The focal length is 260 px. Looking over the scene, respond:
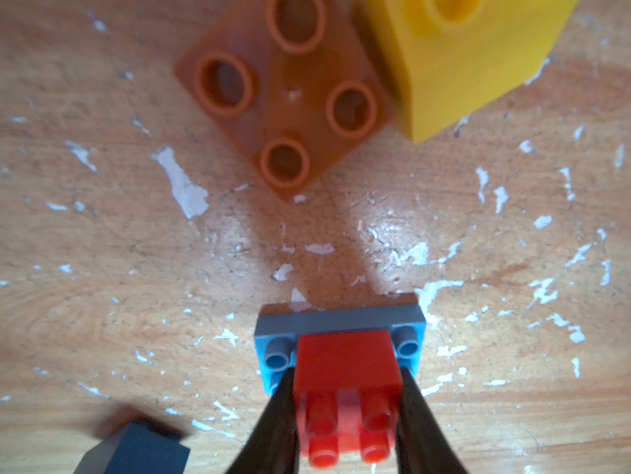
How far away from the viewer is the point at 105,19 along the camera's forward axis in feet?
0.202

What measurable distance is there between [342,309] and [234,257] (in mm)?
44

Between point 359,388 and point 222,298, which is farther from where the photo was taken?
point 222,298

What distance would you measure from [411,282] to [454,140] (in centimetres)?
5.0

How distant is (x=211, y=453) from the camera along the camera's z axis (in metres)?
0.148

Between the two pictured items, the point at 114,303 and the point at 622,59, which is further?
the point at 114,303

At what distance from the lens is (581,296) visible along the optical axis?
0.344 feet

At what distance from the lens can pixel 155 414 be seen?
130 millimetres

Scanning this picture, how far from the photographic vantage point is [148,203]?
3.23 inches

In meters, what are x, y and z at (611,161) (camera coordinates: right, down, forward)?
(0.098, -0.023, 0.077)

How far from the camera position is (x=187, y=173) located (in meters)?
0.078

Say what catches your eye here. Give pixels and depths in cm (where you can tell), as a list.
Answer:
- red square brick (347, 369): 8.2 cm
- light blue flat plate (340, 320): 9.8 cm
- brown brick (284, 94): 5.0 cm
- yellow brick (465, 61)

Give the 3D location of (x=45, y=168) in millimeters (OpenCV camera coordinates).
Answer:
(-70, -17, 77)

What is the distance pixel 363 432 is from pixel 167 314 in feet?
0.253

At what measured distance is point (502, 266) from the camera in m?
0.096

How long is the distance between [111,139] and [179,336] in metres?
0.067

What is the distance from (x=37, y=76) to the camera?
67mm

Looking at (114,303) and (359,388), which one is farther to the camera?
(114,303)
